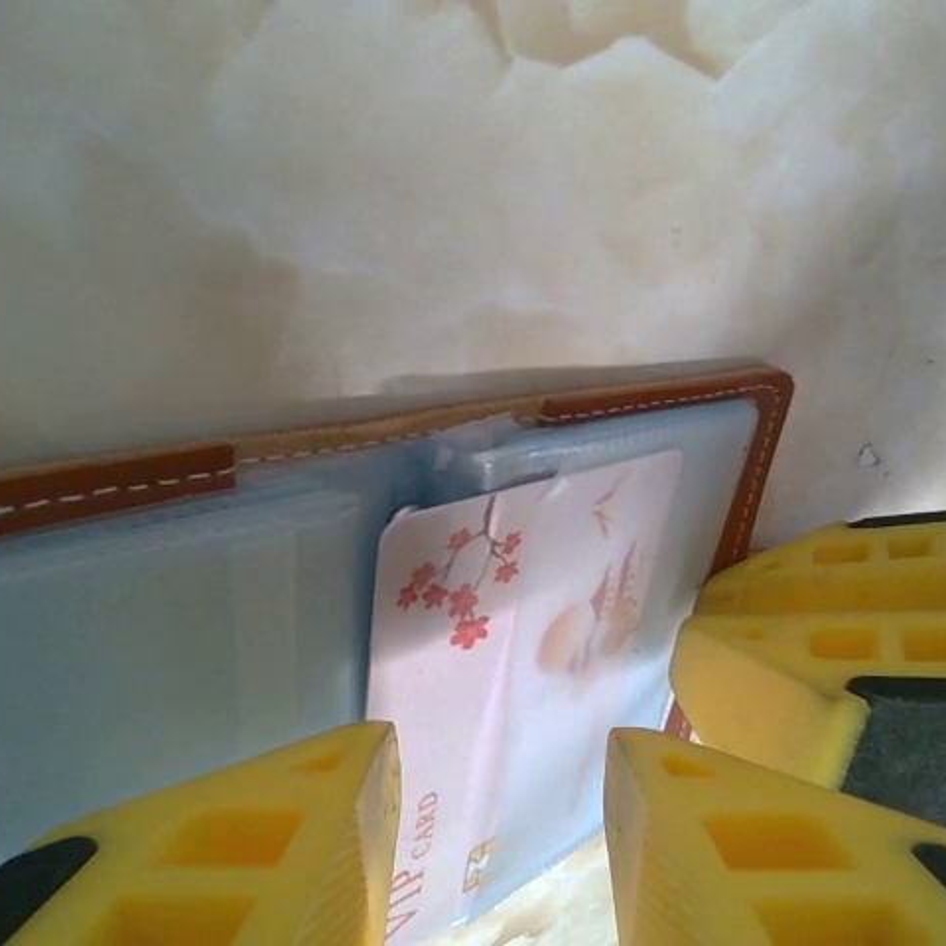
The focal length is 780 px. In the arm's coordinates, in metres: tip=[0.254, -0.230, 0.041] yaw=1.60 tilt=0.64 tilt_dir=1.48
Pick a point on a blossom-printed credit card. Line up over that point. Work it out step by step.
Blossom-printed credit card: pixel (513, 590)
Spot straight below the gripper: (426, 677)
Error right in the picture ≈ 0.015 m
Error up in the picture ≈ 0.009 m
Picture right, in the arm's axes = (cos(yaw), sin(yaw)) = (cos(1.60), sin(1.60)) = (-0.029, 1.000)
Picture up, in the arm's axes = (-sin(yaw), cos(yaw)) = (-1.000, -0.029)
Move = error right × picture right + error up × picture up = 0.015 × (-0.029, 1.000) + 0.009 × (-1.000, -0.029) = (-0.009, 0.015) m
Goal = tip + move = (0.254, -0.230) + (-0.009, 0.015) = (0.245, -0.215) m
Length of the move = √((-0.009)² + 0.015²) = 0.017 m
Lined up to begin with (within 0.02 m)? 0.017 < 0.02, so yes
